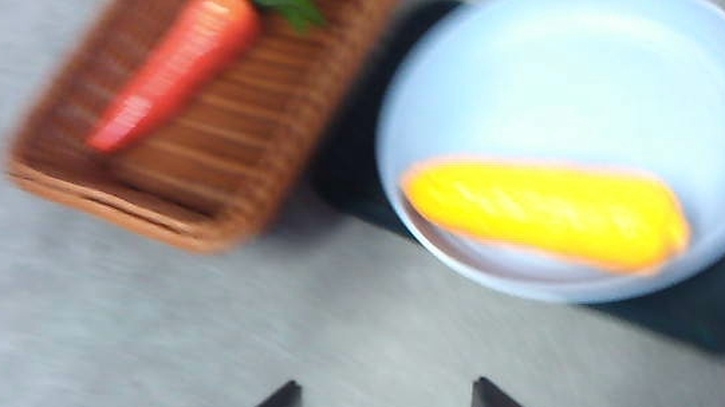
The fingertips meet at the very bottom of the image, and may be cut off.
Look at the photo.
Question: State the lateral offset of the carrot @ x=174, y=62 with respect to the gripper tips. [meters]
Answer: 0.135 meters left to line up with the carrot @ x=174, y=62.

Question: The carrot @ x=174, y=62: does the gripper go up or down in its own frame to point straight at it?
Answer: To aim directly at the carrot @ x=174, y=62, the end effector must shift, in its own frame, up.

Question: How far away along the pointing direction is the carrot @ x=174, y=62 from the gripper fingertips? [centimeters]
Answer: That'd be 30.6 centimeters.

